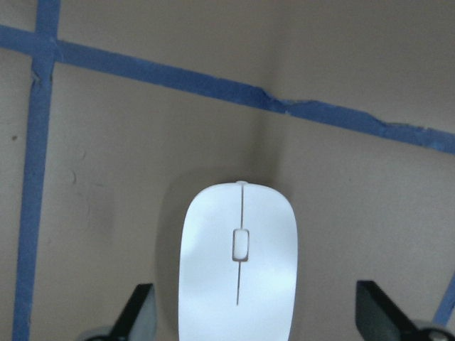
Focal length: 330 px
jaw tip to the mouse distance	2 centimeters
